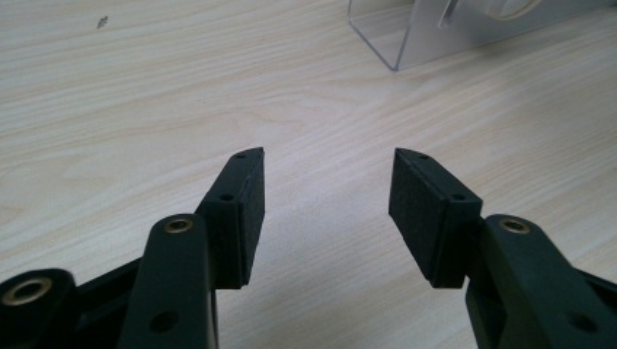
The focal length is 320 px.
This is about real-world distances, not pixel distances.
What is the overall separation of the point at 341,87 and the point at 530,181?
12.0 centimetres

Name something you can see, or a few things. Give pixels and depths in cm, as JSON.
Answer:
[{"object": "stand", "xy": [408, 37], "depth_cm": 19.0}]

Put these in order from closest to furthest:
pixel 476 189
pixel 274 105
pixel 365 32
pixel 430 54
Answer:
pixel 476 189 → pixel 274 105 → pixel 430 54 → pixel 365 32

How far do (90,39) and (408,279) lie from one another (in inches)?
10.03

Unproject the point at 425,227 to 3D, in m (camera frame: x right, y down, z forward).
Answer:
(0.031, 0.014, 0.083)

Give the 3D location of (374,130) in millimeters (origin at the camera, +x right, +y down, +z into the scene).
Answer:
(39, -26, 185)

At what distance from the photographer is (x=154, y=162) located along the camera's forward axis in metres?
0.167

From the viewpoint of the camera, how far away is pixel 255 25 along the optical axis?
23.5cm

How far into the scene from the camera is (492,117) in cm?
19.5

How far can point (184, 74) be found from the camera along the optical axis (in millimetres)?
204

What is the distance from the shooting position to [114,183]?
0.523ft

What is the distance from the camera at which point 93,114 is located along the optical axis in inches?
7.22

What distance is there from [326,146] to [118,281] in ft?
0.417

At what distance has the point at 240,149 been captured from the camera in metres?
0.174

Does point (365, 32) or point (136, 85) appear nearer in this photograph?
point (136, 85)

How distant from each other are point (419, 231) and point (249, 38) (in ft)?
0.639

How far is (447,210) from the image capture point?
2.91 inches

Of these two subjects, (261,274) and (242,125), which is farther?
(242,125)
